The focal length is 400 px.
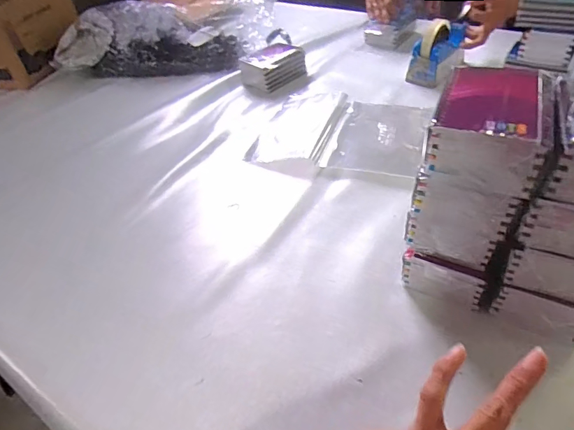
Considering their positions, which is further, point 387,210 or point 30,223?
point 30,223

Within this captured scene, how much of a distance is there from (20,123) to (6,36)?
196 mm

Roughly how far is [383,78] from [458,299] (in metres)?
0.600

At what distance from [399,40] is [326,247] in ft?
2.220

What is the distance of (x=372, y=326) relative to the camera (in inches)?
17.93

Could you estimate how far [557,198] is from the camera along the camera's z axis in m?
0.329

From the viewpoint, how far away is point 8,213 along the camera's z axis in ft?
2.862

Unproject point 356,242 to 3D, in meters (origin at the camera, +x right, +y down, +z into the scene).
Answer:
(0.100, 0.039, 0.565)

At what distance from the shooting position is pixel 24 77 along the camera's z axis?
0.934m

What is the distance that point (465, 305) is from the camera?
1.483ft

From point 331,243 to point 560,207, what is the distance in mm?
287

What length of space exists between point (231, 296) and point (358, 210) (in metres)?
0.242

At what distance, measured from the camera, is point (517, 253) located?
0.380 meters

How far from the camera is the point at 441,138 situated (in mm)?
336

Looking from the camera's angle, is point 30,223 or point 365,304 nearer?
point 365,304

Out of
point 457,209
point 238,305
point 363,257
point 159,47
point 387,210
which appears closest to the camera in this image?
point 457,209

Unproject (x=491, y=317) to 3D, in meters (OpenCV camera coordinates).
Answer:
(0.231, 0.115, 0.438)

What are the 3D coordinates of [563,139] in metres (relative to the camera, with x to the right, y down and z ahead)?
(0.214, -0.058, 0.302)

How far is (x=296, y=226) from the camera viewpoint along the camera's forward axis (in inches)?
23.06

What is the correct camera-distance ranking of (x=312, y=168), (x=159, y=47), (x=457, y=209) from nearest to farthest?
(x=457, y=209)
(x=312, y=168)
(x=159, y=47)

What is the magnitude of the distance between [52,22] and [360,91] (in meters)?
0.771

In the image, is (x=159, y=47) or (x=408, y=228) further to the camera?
(x=159, y=47)

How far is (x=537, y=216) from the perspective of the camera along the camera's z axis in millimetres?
347
